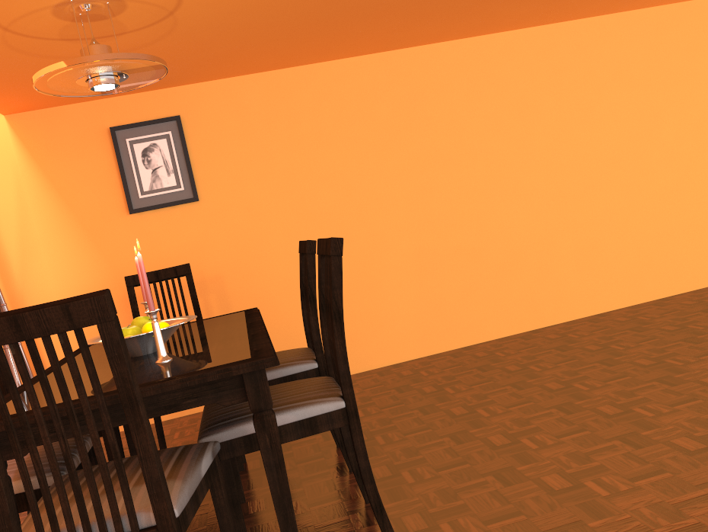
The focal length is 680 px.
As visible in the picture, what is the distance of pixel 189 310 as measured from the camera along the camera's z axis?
3.61 meters

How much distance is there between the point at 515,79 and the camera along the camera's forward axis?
3.89 meters

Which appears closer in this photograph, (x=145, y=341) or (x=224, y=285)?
(x=145, y=341)

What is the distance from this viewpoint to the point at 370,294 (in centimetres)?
377

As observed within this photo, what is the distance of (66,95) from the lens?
240 centimetres

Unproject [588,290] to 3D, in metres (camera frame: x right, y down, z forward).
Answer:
(1.39, 0.15, 4.00)

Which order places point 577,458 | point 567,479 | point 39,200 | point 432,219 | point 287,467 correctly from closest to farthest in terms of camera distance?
1. point 567,479
2. point 577,458
3. point 287,467
4. point 39,200
5. point 432,219

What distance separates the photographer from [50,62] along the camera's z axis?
2.77 m

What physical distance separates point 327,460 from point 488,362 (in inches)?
49.2

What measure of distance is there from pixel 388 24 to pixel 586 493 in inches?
91.3

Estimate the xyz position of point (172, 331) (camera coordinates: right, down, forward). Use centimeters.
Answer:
(-53, 19, 195)

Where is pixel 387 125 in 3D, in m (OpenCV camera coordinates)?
(0.18, -0.78, 3.77)

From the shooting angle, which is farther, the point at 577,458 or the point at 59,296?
the point at 59,296

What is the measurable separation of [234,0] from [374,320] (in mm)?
1895

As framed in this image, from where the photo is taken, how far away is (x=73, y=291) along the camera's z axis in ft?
11.5

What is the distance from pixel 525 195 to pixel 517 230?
0.68 ft

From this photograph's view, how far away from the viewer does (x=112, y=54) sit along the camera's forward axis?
2096 millimetres

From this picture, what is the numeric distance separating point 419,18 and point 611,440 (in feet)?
6.99

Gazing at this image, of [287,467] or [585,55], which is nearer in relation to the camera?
[287,467]

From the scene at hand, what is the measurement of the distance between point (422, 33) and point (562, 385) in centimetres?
193

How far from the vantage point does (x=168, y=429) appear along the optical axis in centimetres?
339

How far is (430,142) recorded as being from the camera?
381 cm

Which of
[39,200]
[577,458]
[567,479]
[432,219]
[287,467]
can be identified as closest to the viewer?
[567,479]
